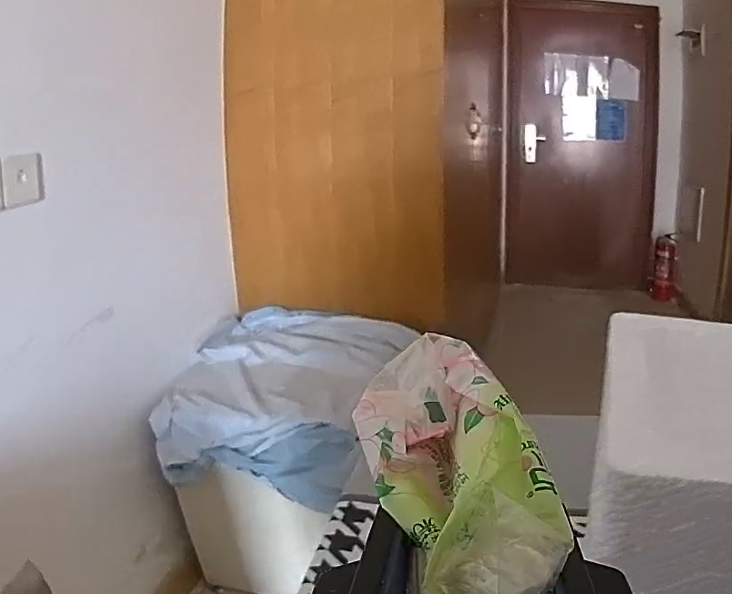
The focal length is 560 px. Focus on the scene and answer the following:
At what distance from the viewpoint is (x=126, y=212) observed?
1105mm

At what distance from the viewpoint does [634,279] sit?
11.821 feet

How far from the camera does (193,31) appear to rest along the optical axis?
1254 mm

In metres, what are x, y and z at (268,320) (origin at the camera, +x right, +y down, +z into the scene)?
(-0.264, 0.058, 1.500)

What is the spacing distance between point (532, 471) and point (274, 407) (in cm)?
103.5

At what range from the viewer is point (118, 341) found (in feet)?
3.580

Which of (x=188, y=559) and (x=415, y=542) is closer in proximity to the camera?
(x=415, y=542)

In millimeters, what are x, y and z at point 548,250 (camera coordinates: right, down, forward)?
(1241, -335, 3724)

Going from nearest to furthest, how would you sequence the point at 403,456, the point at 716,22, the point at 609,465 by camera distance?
the point at 403,456
the point at 609,465
the point at 716,22

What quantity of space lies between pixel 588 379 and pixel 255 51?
1877 mm

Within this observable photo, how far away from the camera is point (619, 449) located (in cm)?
16.2

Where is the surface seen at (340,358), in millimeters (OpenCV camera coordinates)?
(-59, 139, 1283)

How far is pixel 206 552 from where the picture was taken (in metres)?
1.223

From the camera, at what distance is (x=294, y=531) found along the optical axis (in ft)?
3.627

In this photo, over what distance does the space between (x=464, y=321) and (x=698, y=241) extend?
1.921 meters

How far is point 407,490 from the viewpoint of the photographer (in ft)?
0.346

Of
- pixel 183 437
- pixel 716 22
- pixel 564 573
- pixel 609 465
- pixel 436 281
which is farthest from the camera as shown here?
pixel 716 22

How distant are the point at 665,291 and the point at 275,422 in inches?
123.76

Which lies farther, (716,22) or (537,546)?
(716,22)

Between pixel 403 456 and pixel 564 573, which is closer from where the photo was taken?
pixel 564 573

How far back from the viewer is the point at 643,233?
3511mm

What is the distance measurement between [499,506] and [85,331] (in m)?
1.070

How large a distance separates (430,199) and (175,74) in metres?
0.700
